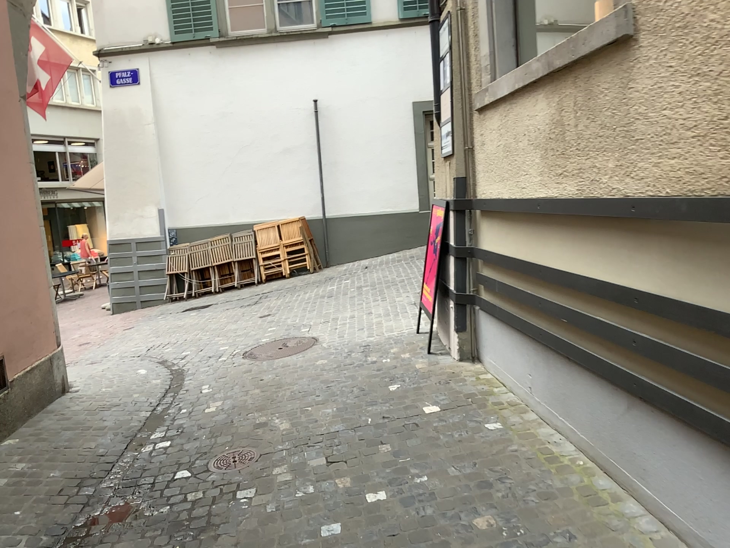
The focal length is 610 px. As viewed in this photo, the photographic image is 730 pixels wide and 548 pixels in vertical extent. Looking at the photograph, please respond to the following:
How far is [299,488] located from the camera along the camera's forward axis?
3.06 m

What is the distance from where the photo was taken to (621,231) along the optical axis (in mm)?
2613

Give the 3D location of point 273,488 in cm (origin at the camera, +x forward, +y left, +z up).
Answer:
(310, 44, -109)

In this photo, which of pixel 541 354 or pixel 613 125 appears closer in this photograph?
pixel 613 125

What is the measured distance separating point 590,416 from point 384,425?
4.09 feet

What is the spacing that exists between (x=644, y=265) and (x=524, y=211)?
1237 mm

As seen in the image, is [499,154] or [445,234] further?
[445,234]

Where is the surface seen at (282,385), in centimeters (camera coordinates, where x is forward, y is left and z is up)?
(472, 60, -86)

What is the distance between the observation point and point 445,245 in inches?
190

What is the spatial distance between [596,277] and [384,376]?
209cm

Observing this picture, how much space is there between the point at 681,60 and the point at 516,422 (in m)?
2.11

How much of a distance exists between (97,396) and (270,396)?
1.45 m

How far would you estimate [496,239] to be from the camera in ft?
13.5

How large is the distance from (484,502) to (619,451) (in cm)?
64

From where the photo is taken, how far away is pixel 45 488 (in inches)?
130

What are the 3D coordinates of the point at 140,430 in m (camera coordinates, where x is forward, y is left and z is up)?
(4.08, 1.47, -1.05)

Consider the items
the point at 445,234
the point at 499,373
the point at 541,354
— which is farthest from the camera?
the point at 445,234

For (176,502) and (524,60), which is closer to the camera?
(176,502)

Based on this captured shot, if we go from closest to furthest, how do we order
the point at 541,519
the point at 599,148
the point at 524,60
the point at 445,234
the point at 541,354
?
1. the point at 541,519
2. the point at 599,148
3. the point at 541,354
4. the point at 524,60
5. the point at 445,234

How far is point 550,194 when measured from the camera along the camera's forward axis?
3.27 meters

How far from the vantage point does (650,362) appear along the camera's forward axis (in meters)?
2.42

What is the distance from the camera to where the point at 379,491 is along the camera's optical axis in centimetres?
293

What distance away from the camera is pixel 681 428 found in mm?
2229
